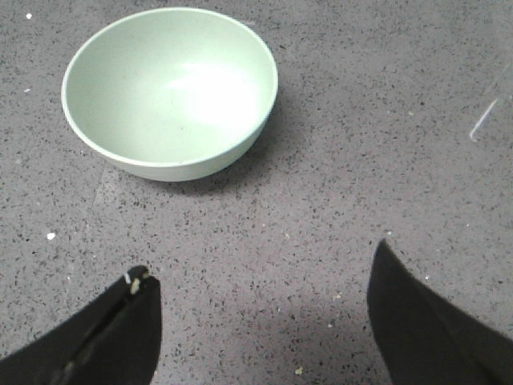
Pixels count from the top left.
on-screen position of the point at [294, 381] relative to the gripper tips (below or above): below
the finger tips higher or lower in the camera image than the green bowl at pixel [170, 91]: lower
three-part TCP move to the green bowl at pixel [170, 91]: left 7.1 cm, up 2.9 cm, forward 21.9 cm
